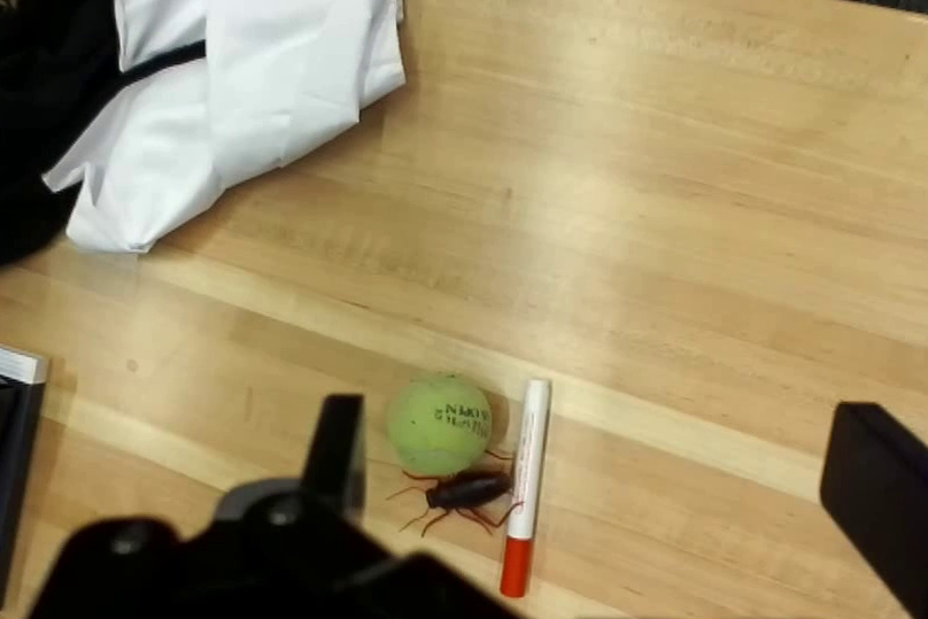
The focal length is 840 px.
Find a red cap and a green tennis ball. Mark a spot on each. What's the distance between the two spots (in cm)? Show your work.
Red cap: pixel (519, 548), depth ~ 52.6 cm
Green tennis ball: pixel (438, 418), depth ~ 49.3 cm
Offset across the image ~ 9.8 cm
Depth offset = 52.6 - 49.3 = 3.3 cm
Straight-line distance = sqrt(offset across the image**2 + depth offset**2) = sqrt(9.8**2 + 3.3**2) = 10.3 cm
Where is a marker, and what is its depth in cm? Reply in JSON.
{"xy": [540, 389], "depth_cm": 52.5}
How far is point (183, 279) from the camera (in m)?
0.616
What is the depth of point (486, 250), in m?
0.549
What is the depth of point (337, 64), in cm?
53.4
